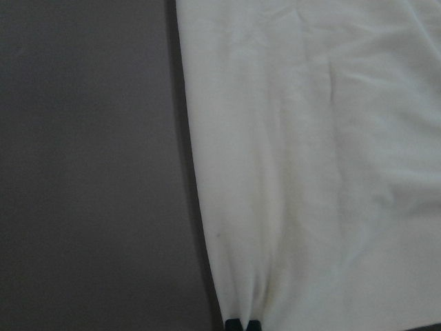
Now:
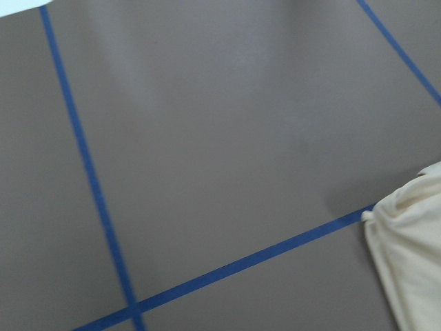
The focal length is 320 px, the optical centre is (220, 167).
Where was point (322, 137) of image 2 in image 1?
out of view
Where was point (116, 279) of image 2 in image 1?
out of view
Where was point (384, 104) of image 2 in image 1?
out of view
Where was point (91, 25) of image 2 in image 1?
out of view
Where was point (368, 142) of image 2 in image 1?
out of view
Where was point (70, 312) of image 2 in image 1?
out of view
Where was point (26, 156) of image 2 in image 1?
out of view
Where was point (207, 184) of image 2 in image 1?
out of view
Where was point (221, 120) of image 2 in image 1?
out of view
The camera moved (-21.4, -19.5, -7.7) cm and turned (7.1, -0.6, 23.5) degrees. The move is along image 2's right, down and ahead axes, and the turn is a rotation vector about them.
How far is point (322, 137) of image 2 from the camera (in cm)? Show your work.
In image 1: out of view, so can't triangulate
Depth: about 35.1 cm
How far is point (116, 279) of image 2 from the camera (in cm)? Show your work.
In image 1: out of view, so can't triangulate
Depth: about 29.7 cm
